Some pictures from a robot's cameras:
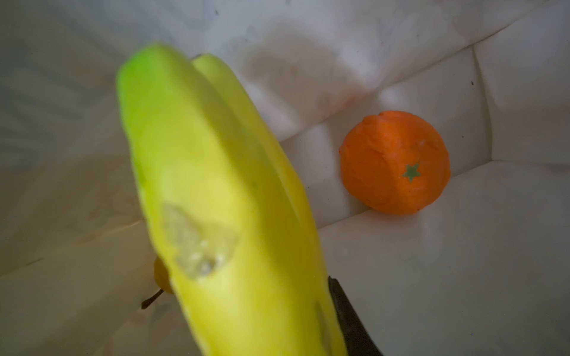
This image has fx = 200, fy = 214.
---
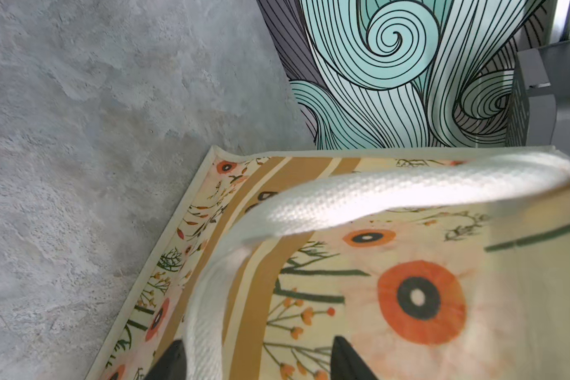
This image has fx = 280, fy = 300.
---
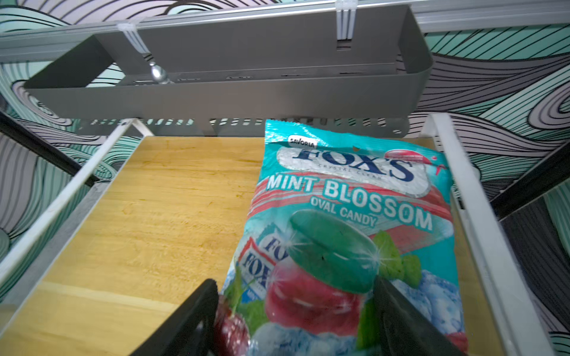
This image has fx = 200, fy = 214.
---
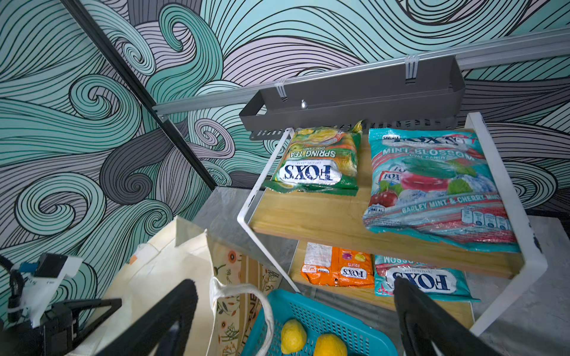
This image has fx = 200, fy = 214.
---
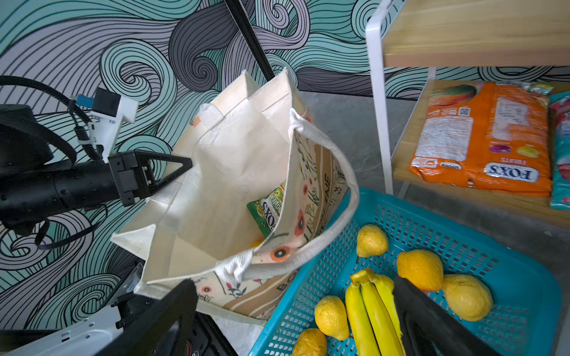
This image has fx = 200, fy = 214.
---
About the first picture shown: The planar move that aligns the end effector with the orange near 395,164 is 6.6 centimetres right and 3.6 centimetres up.
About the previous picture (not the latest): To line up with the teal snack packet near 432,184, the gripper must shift right.
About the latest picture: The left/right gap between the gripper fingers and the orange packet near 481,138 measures 23.9 centimetres right.
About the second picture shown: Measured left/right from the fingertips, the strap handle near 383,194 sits 4.2 centimetres right.
